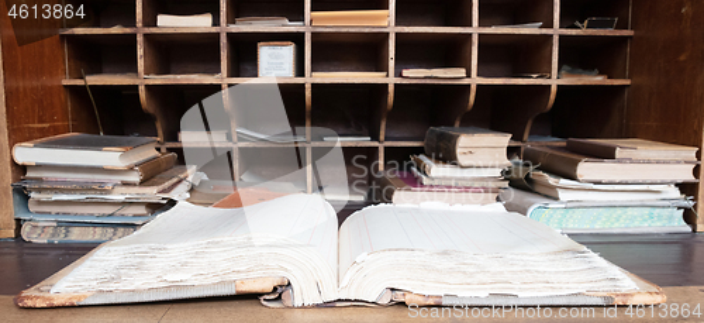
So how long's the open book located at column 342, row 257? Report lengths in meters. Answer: 0.556m
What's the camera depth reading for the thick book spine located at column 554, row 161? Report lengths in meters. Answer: 0.770m
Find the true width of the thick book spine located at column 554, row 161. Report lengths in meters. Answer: 0.033m
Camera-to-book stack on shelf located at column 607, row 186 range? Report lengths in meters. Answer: 0.699m
